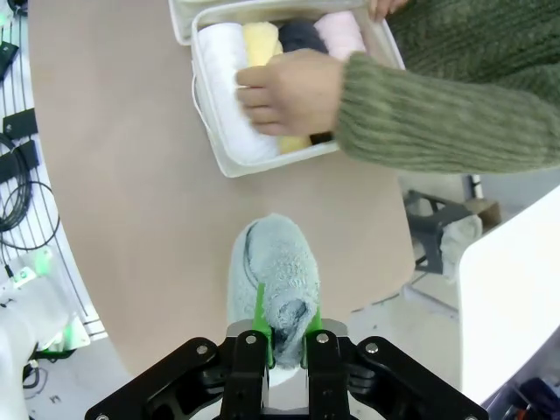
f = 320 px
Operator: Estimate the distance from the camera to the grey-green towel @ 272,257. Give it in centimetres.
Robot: 15.2 cm
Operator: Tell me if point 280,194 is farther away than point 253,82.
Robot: Yes
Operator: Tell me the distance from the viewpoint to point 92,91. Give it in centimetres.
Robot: 43.2 cm
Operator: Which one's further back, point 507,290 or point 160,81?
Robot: Point 507,290
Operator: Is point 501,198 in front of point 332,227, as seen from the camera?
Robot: No
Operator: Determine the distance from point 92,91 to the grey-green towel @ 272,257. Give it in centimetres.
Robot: 47.4 cm
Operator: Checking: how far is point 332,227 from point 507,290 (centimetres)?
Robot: 64.1 cm
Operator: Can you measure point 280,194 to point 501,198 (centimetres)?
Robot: 200.6 cm
